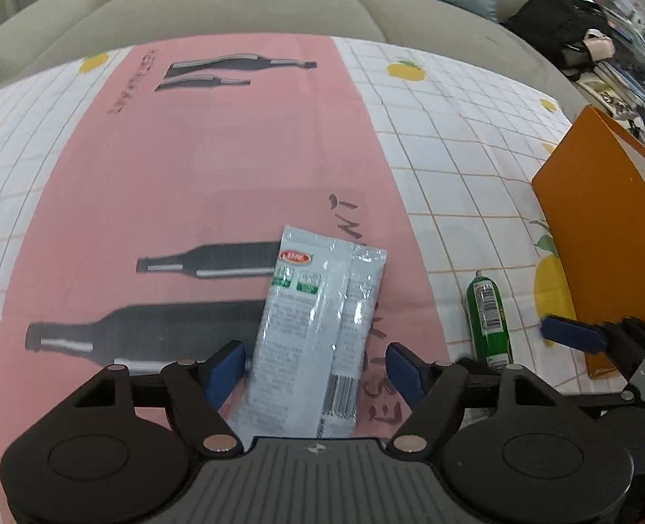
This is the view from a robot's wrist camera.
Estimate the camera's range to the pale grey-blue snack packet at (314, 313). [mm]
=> approx. 154 mm
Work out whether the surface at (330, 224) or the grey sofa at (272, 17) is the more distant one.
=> the grey sofa at (272, 17)
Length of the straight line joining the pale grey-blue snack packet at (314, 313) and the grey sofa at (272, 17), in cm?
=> approx. 50.4 cm
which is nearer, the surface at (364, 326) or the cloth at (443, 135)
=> the surface at (364, 326)
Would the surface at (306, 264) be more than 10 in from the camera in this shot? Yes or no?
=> no
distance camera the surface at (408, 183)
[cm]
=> approx. 24.2 cm
